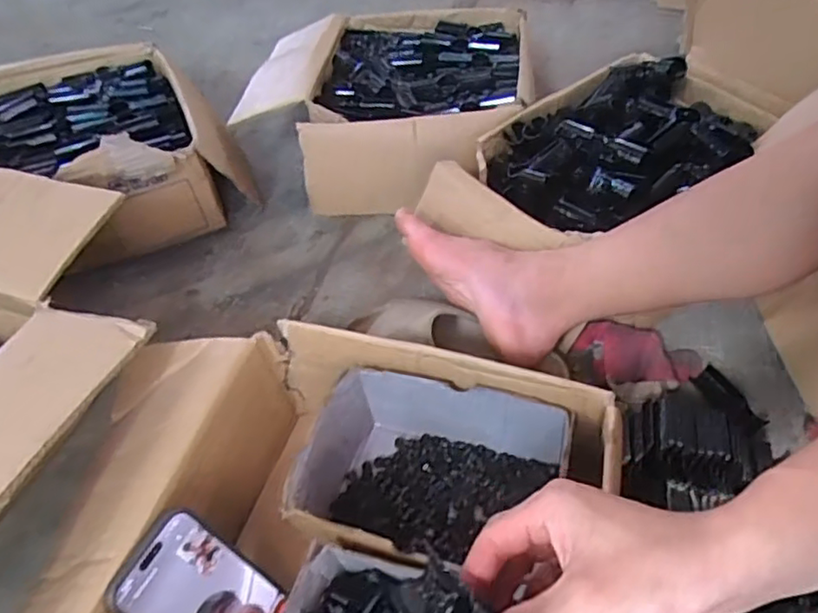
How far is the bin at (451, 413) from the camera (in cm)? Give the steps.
Edges: (290, 465), (568, 465)
Physical span ≈ 23.8 cm
Apparent span = 568 - 290 = 278 px
Focal length ≈ 630 px
Depth = focal length × physical span / apparent span = 630 × 23.8 / 278 = 53.9 cm
